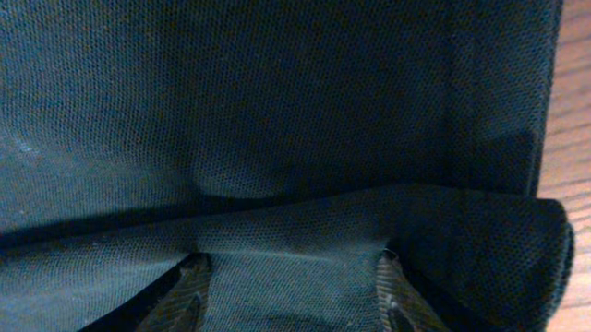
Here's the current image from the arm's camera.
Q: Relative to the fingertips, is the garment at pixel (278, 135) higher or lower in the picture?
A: Higher.
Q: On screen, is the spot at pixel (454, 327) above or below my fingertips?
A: Below.
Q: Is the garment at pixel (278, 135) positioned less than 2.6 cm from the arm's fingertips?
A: Nope.
